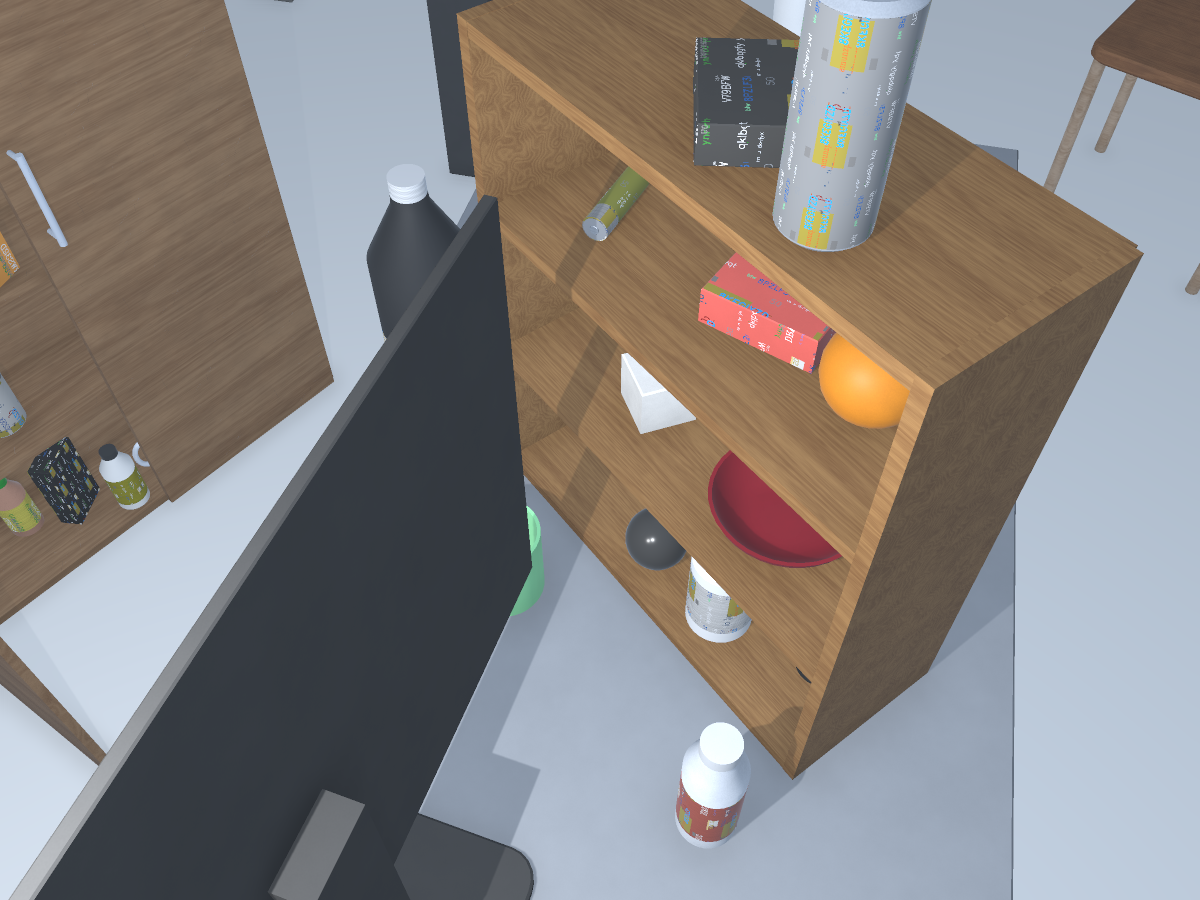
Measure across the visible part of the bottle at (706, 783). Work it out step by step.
Physical span ≈ 4.5 cm
Endpoints: (680, 779), (746, 790)
Span in pixels = √((746 - 680)² + (790 - 779)²) = 67 px
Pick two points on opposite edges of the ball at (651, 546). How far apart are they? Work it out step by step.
Physical span ≈ 5.2 cm
Endpoints: (629, 523), (671, 566)
Span in pixels = √((671 - 629)² + (566 - 523)²) = 60 px
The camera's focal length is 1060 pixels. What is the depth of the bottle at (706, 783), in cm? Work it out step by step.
Distance = focal length × physical span / span in pixels = 1060 × 4.5 / 67 = 71.2 cm
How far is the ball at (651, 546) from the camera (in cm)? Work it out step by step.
Distance = focal length × physical span / span in pixels = 1060 × 5.2 / 60 = 91.9 cm
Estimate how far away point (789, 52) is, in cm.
61.2
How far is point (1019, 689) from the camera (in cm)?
179.6
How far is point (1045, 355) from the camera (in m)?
0.55
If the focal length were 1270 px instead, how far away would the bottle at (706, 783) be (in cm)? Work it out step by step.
Distance = focal length × physical span / span in pixels = 1270 × 4.5 / 67 = 85.3 cm
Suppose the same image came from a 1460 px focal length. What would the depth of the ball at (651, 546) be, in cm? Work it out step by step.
Distance = focal length × physical span / span in pixels = 1460 × 5.2 / 60 = 126.5 cm
